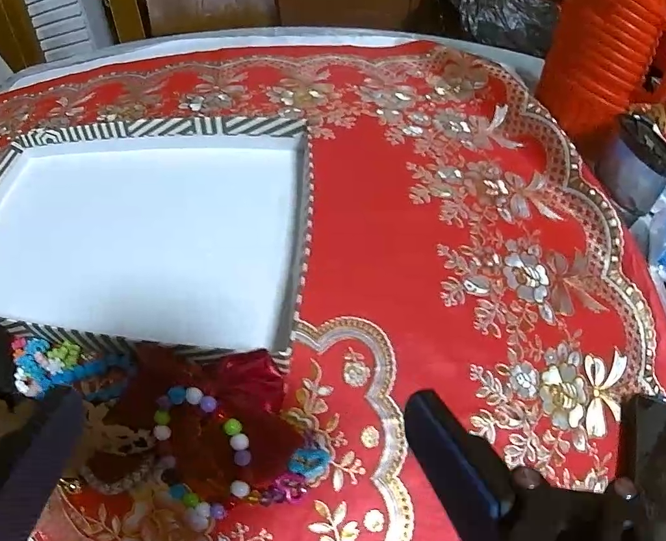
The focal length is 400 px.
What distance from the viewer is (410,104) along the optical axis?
17.57 inches

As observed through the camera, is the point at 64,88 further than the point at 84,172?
Yes

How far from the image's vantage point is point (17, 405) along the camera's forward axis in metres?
0.173

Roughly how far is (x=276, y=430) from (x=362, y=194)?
21.5 centimetres

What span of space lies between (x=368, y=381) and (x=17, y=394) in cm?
23.3

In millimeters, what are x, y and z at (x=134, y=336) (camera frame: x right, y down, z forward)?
(-133, 45, 243)

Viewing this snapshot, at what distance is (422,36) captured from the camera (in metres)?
0.603

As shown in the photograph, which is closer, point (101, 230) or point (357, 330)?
point (357, 330)

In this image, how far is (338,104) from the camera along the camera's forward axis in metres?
0.431

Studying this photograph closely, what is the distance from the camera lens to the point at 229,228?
30.6 cm

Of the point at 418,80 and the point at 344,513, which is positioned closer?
the point at 344,513

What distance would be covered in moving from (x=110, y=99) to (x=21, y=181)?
0.172 m

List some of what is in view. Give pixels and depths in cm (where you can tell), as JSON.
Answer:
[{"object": "orange ribbed jug", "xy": [611, 23]}, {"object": "multicolour bead bracelet", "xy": [221, 439]}, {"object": "black bag", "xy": [494, 10], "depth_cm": 67.1}]

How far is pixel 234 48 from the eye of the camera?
52.2 cm

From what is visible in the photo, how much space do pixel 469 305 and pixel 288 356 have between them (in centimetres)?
14.8

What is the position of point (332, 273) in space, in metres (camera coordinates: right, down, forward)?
(0.000, 0.002, 0.292)

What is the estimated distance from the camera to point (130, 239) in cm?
29.0

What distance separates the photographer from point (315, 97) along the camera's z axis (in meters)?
0.439
